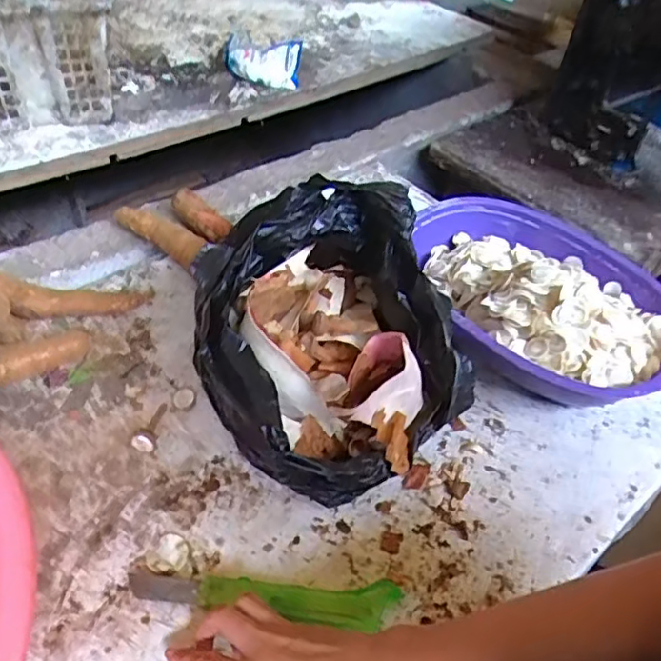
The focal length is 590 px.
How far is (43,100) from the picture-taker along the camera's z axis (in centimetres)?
78.9

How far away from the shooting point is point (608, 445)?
21.57 inches

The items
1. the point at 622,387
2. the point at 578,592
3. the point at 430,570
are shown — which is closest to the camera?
the point at 578,592

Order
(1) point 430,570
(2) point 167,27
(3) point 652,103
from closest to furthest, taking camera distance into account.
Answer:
(1) point 430,570
(3) point 652,103
(2) point 167,27

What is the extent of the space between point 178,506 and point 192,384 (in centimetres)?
12.3

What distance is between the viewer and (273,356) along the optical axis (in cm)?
47.9

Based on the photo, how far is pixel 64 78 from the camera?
77.6cm

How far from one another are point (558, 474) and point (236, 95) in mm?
728

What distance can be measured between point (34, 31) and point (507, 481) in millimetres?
745

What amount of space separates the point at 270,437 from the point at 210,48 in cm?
85.4

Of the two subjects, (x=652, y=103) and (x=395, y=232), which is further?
(x=652, y=103)

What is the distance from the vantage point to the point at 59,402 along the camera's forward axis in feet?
1.822

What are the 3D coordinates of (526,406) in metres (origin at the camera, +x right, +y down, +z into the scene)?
(0.189, 0.073, 0.573)

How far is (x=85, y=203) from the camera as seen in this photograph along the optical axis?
1.526 meters

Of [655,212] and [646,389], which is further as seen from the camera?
[655,212]

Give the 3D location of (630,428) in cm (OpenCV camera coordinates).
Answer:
(28.6, 9.3, 56.3)

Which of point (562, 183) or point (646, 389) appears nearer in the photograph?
point (646, 389)

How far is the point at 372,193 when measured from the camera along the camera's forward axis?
0.555 metres

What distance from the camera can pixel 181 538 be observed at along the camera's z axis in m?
0.467

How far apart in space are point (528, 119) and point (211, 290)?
2.148 feet

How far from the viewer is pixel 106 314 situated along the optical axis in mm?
630

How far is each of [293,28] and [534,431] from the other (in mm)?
930

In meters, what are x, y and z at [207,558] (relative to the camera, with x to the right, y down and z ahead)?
(-0.095, 0.176, 0.456)
